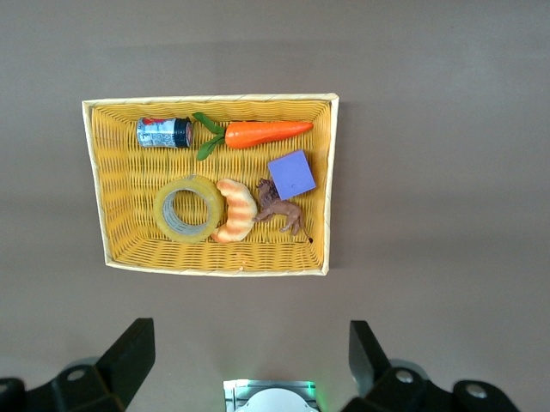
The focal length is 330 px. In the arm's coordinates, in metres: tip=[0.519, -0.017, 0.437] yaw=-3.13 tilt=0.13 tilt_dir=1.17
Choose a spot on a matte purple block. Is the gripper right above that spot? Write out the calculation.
Matte purple block: pixel (290, 172)
Spot straight below the gripper: (280, 189)
Error right in the image ~ 0.015 m
Error up in the image ~ 0.028 m
Image right, in the arm's axes = (cos(yaw), sin(yaw)) = (cos(-3.13), sin(-3.13)) = (-1.000, -0.012)
Image up, in the arm's axes = (-sin(yaw), cos(yaw)) = (0.012, -1.000)
Move = error right * image right + error up * image up = 0.015 * (-1.000, -0.012) + 0.028 * (0.012, -1.000) = (-0.015, -0.028) m
Target = tip + move = (0.519, -0.017) + (-0.015, -0.028) = (0.504, -0.045) m
Distance to move = sqrt((-0.015)**2 + (-0.028)**2) = 0.032 m
Lined up (within 0.02 m)? 0.032 >= 0.02, so no
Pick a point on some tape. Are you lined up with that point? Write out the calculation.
Tape: pixel (182, 232)
Spot straight below the gripper: (280, 189)
Error right in the image ~ -0.171 m
Error up in the image ~ -0.079 m
Image right, in the arm's axes = (cos(yaw), sin(yaw)) = (cos(-3.13), sin(-3.13)) = (-1.000, -0.012)
Image up, in the arm's axes = (-sin(yaw), cos(yaw)) = (0.012, -1.000)
Move = error right * image right + error up * image up = -0.171 * (-1.000, -0.012) + (-0.079) * (0.012, -1.000) = (0.170, 0.081) m
Target = tip + move = (0.519, -0.017) + (0.170, 0.081) = (0.689, 0.064) m
Distance to move = sqrt(0.170**2 + 0.081**2) = 0.188 m
Lined up (within 0.02 m)? 0.188 >= 0.02, so no
